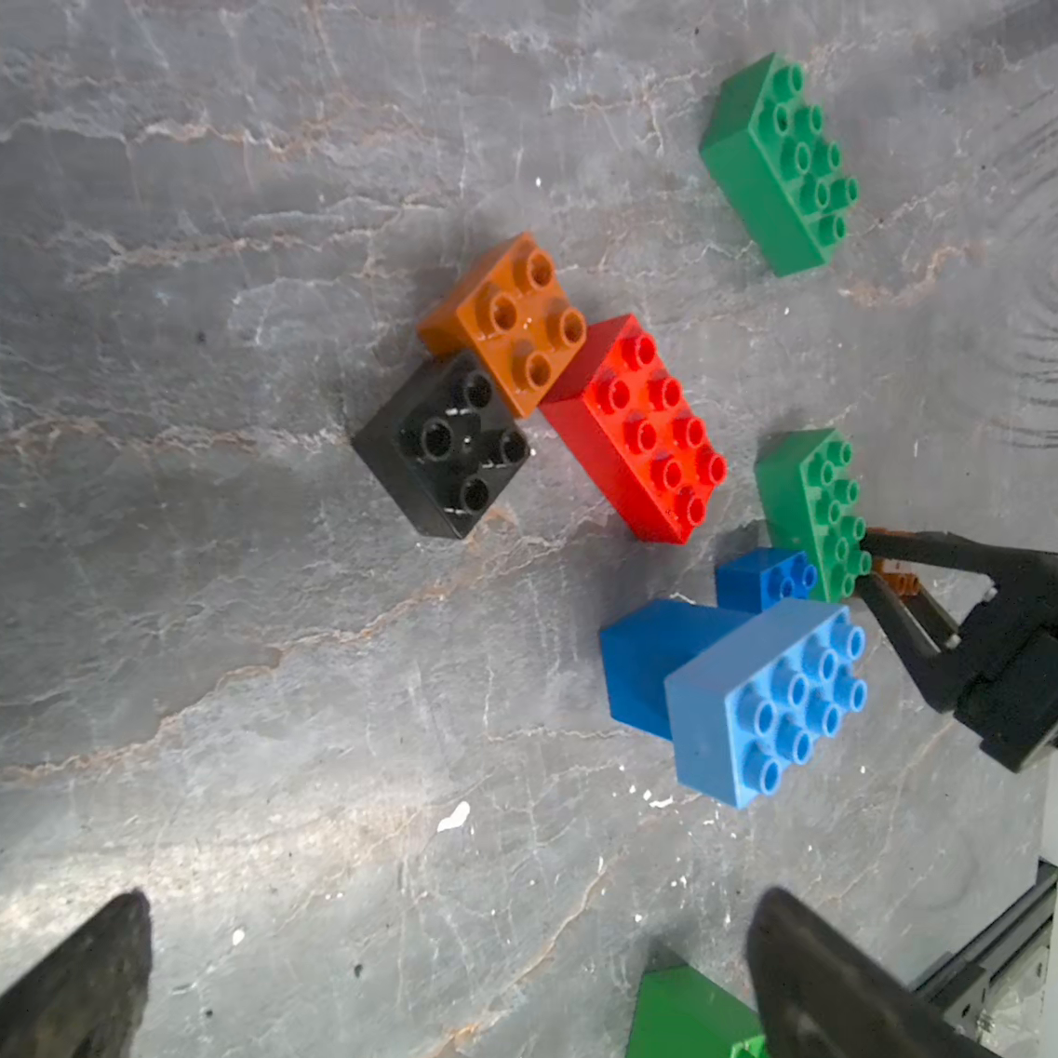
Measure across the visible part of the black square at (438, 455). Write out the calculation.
Physical size ≈ 3.6 cm
Edge pixels: (390, 493), (505, 403)
Size in pixels = √((505 - 390)² + (493 - 403)²) = 146 px
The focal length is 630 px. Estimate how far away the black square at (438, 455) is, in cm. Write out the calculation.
Distance = focal length · physical size / size in pixels = 630 · 3.6 / 146 = 15.5 cm
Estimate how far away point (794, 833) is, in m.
0.300
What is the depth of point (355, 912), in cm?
16.9
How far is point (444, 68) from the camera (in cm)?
16.2
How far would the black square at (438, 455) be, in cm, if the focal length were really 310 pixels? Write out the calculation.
Distance = focal length · physical size / size in pixels = 310 · 3.6 / 146 = 7.6 cm
